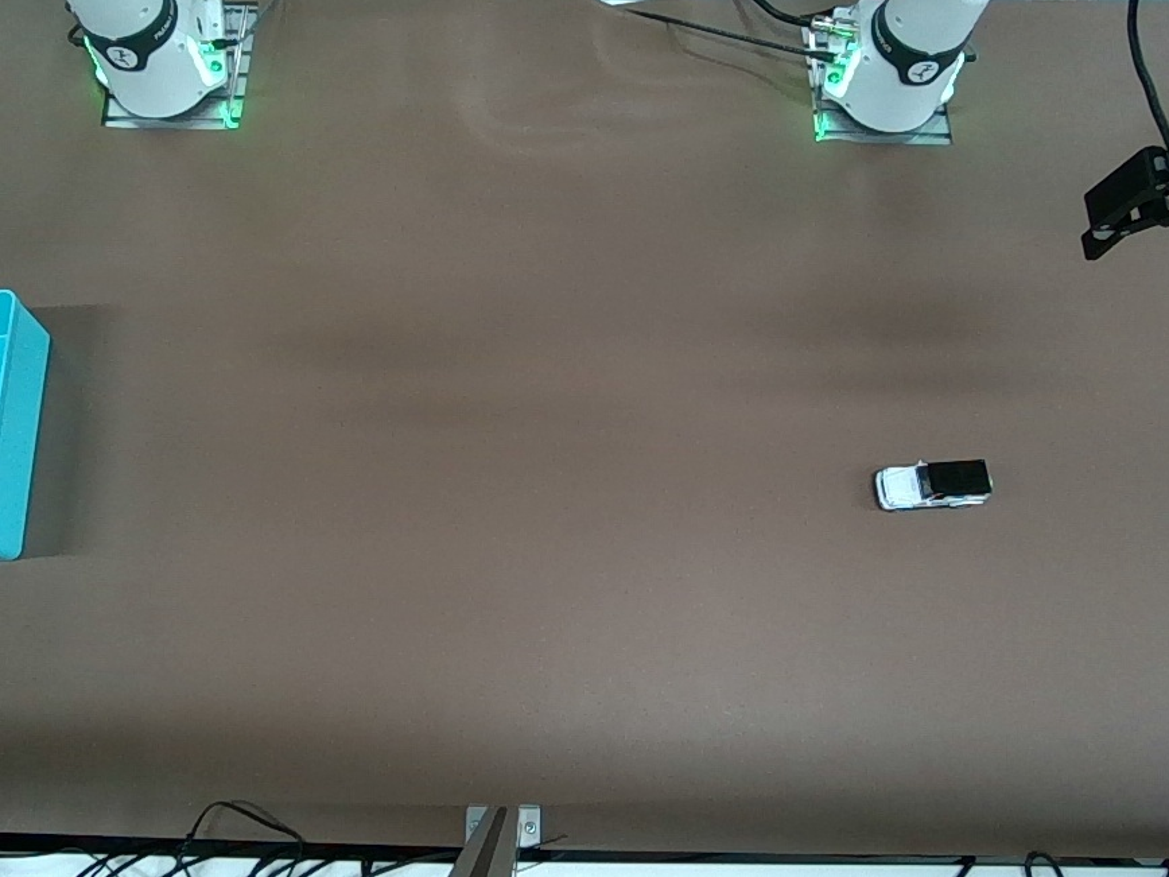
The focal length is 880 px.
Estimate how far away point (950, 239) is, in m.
1.189
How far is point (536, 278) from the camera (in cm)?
116.9
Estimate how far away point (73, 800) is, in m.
0.965
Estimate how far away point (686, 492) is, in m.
1.081
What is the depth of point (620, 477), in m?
1.085
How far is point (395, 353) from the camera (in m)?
1.140
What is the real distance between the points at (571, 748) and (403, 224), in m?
0.708
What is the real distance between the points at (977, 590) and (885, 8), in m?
0.741
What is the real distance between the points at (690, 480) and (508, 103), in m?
0.597
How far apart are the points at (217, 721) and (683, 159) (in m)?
0.942
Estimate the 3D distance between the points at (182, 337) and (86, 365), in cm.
12.5
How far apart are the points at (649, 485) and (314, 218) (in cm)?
58.0
